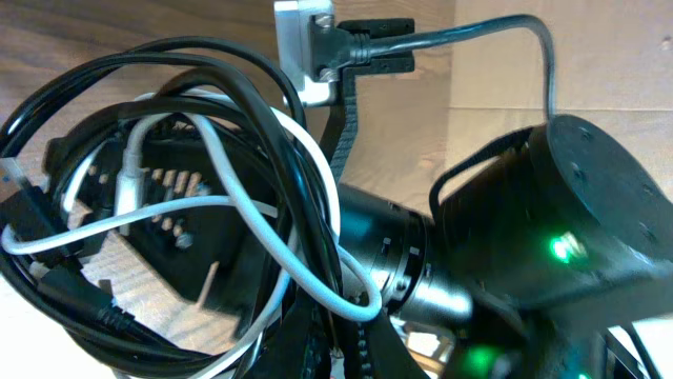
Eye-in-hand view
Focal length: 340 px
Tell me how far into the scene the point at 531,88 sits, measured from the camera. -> Approximately 70.6 centimetres.
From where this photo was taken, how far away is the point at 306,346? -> Depth: 6.7 centimetres.
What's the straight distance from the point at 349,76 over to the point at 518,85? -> My estimate is 72.1 centimetres.
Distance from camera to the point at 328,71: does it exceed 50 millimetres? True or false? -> True.
